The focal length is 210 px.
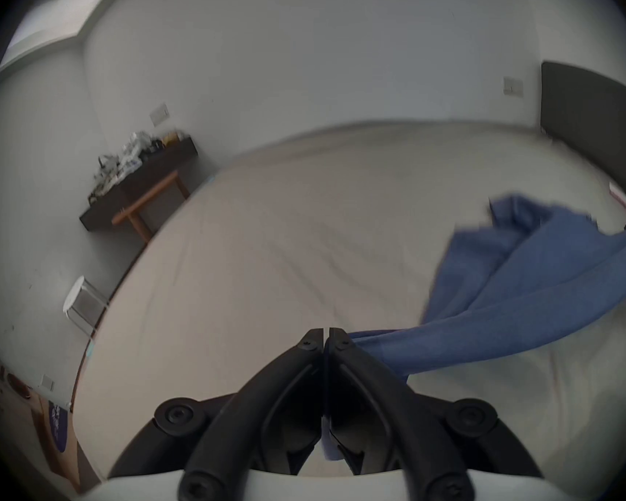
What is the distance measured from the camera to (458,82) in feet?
1.874

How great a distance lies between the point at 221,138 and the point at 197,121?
7.72 inches

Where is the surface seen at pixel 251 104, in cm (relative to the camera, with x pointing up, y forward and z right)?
(74.8, 87.6, -33.3)

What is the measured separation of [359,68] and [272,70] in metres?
0.414

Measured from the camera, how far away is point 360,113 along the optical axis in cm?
81.5

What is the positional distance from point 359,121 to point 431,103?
0.369 meters

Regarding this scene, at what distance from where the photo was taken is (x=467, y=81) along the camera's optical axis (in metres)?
0.550

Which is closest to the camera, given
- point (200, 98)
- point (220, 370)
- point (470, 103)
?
point (220, 370)

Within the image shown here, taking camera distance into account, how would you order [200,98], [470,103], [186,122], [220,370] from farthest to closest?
[186,122] → [200,98] → [470,103] → [220,370]

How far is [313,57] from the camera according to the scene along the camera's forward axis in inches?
25.73

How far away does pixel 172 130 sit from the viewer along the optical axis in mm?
980

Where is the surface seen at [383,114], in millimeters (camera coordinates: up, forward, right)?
(640, 800, 326)

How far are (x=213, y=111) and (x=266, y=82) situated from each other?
1.165 ft

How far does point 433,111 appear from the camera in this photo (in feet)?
2.357

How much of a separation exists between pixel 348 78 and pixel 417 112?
0.359 metres

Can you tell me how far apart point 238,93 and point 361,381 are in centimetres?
122.1

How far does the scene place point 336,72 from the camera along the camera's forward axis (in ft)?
2.253

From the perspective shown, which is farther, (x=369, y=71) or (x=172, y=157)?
(x=172, y=157)

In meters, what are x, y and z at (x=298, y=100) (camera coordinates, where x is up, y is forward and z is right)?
(0.718, 0.824, -0.080)

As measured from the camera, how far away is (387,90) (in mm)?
709

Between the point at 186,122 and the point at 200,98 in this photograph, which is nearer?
the point at 200,98

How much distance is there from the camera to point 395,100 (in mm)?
734
